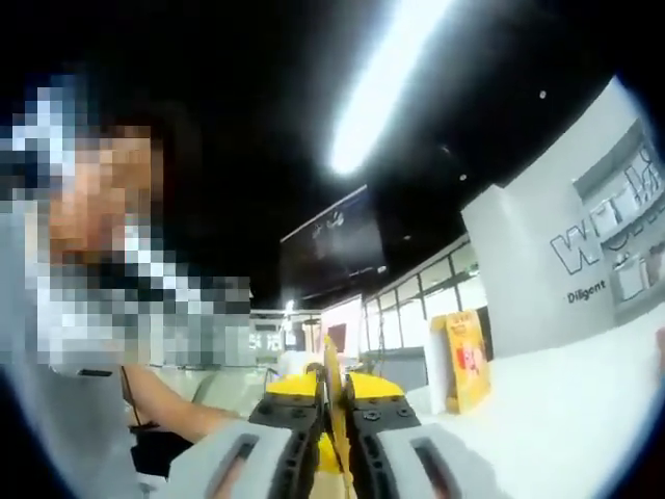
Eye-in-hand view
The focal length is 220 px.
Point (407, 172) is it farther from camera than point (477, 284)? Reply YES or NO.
NO
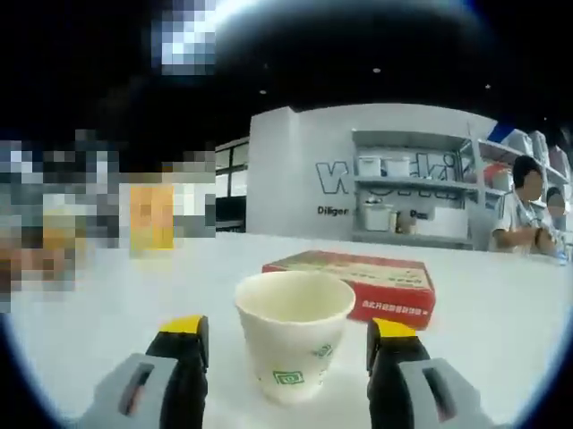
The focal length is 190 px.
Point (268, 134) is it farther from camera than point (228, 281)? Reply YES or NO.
YES
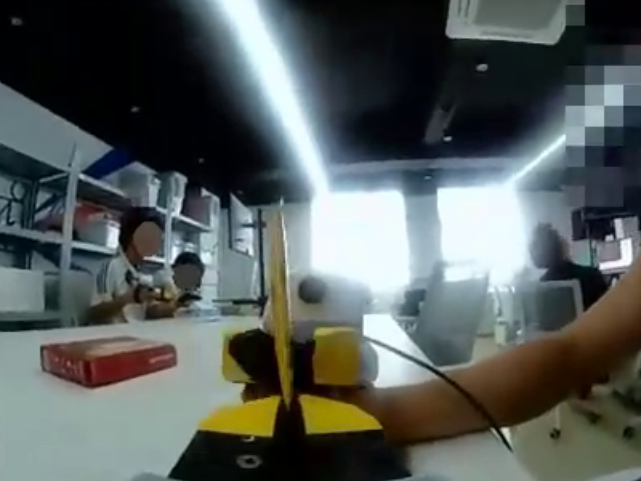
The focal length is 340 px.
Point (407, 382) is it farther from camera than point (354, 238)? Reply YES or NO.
NO
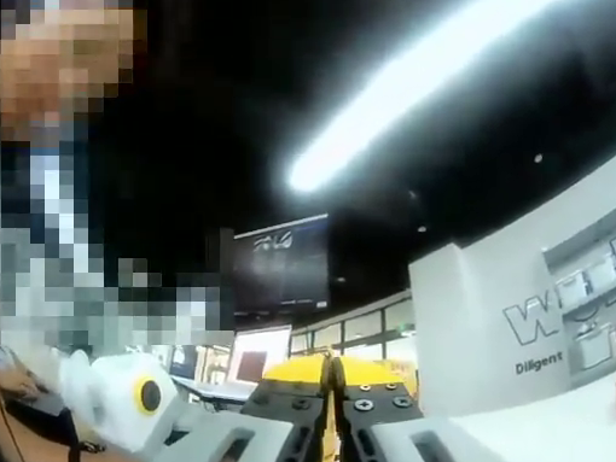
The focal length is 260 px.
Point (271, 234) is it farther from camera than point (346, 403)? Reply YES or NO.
YES
